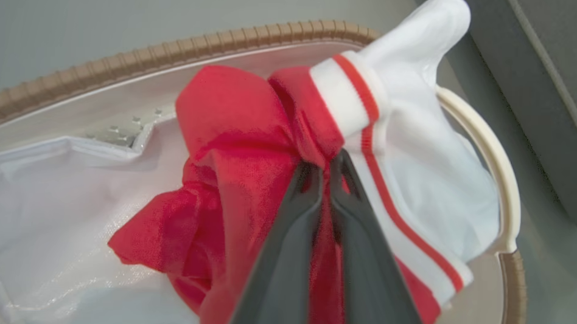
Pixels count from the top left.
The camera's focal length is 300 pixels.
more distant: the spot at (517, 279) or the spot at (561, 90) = The spot at (561, 90)
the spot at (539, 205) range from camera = 37.5 cm
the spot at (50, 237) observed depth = 18.3 cm
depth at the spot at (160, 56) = 14.3 cm
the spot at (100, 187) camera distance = 19.5 cm
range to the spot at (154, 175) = 21.4 cm
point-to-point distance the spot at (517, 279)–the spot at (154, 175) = 23.9 cm
